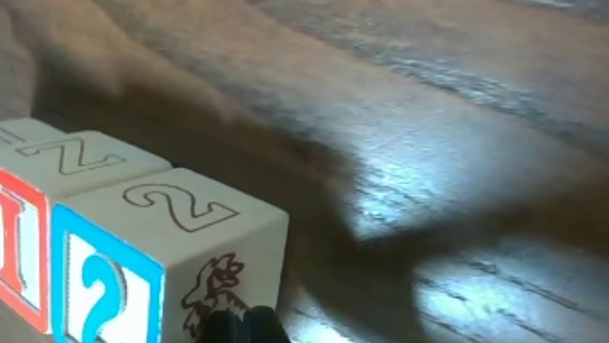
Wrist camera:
quick q: the surface at (x=50, y=54) under 20 cm from the cam? (yes/no)
Yes

Please tell me the depth of the surface at (x=331, y=22) as seen from the camera. (Unit: cm) Tell me briefly.
Approximately 9.2 cm.

What's the 3D distance the surface at (x=74, y=240) to the surface at (x=50, y=54) (cm)? Tell me briefly.
6.7 cm

the depth at the surface at (x=327, y=242) (cm)? Tell me briefly.
Estimated at 10.1 cm.

depth from camera for the surface at (x=370, y=158)
(Unit: cm) Answer in a sentence.
The camera is 9.3 cm from the surface at (x=370, y=158).

Guess how far the surface at (x=602, y=293) is from the lens. (Unit: cm) Tell me briefly.
Depth: 7.8 cm.

Looking at this photo, what's the depth of the surface at (x=74, y=240) (cm)? Tell me briefly.
About 9.4 cm.

